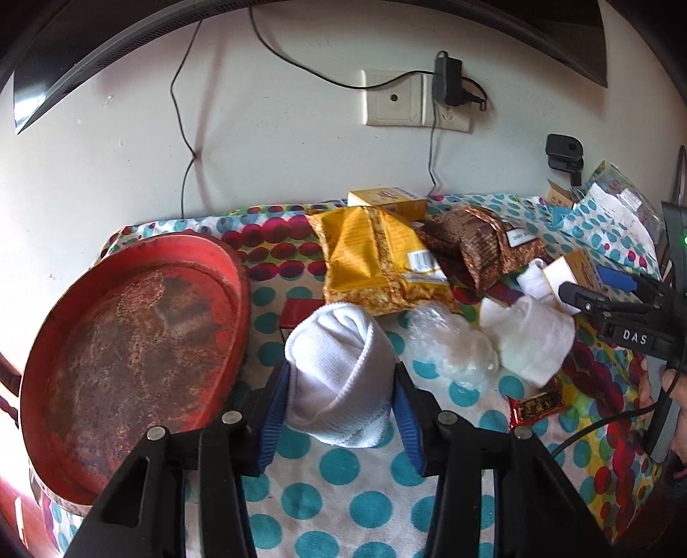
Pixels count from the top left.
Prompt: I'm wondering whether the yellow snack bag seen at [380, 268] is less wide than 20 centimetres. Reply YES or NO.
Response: YES.

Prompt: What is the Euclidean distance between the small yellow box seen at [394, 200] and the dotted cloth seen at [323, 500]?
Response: 29.8 centimetres.

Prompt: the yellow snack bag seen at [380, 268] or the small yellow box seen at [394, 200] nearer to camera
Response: The yellow snack bag.

